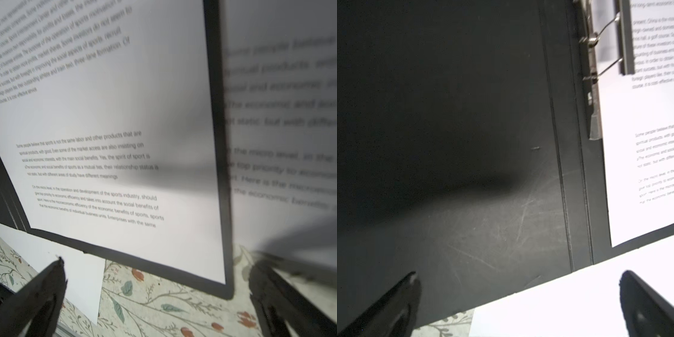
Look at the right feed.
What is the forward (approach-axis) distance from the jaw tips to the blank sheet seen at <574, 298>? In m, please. 0.052 metres
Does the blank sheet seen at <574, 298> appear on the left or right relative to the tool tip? right
